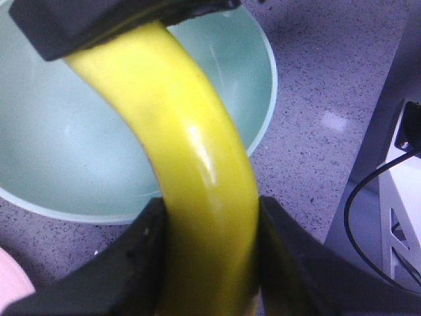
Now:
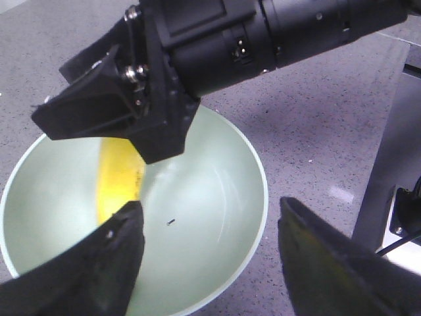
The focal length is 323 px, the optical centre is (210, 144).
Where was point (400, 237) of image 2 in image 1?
[404, 152]
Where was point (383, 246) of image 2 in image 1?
[386, 161]
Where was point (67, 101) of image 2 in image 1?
moved
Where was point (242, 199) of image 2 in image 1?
[242, 99]
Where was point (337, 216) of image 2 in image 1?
[345, 125]
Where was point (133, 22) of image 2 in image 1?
moved
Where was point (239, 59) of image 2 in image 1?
moved
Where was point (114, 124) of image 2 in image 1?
moved
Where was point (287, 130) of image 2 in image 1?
[293, 29]
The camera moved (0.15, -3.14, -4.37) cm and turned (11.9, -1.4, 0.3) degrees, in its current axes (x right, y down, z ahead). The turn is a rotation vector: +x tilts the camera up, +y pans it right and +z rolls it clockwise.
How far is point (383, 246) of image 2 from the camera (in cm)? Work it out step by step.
In image 1: (386, 161)
Lens distortion: small
Corrected for the turn = (386, 161) rotated by (-11.9, 1.4, -0.3) degrees = (403, 230)
Shift in x = 403 - 383 = 20 px
Pixels from centre = 403 - 210 = 193 px
Depth = (focal length × move right - pixels from centre × move ahead) / shift = (323 × 0.15 - 193 × (-4.37)) / 20 = (48.45 - (-843.41)) / 20 = 891.86 / 20 = 44.6 cm
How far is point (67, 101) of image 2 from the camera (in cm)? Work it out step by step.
In image 1: it moved, so can't triangulate
Estimated depth ≈ 18.2 cm
